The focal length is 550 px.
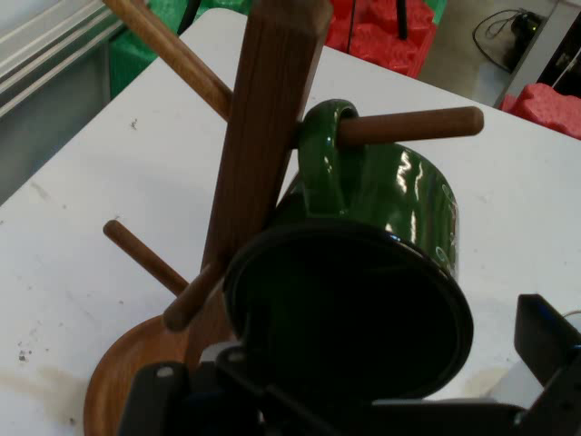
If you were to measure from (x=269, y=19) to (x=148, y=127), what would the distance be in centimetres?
44.7

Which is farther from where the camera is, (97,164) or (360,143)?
(97,164)

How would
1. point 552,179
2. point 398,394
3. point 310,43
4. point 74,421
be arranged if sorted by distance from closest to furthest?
point 310,43 < point 398,394 < point 74,421 < point 552,179

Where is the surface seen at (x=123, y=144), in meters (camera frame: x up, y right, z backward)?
(0.074, -0.171, -0.563)

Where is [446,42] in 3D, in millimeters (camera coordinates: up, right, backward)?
(657, 580, -2072)

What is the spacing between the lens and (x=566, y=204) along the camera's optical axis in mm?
653

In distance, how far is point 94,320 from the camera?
0.43 meters

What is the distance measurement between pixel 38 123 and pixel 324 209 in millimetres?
692

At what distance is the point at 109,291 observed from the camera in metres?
0.45

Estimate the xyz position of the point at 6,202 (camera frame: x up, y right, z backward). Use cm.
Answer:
(1.4, -24.8, -48.5)

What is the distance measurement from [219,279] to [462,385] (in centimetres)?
31.0

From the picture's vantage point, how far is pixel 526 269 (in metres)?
0.56

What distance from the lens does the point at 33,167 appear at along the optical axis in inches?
31.87

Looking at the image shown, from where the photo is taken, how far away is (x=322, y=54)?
2.512 ft

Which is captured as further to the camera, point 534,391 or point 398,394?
point 534,391

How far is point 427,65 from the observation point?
1920 mm

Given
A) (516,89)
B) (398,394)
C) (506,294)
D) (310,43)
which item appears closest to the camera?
(310,43)

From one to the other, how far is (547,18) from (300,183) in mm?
1222

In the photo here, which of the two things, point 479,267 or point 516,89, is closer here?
point 479,267

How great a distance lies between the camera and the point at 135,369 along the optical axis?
0.39m

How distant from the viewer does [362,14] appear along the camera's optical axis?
1.04 m

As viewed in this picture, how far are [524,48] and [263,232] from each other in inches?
85.58

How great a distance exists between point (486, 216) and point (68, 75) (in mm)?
592
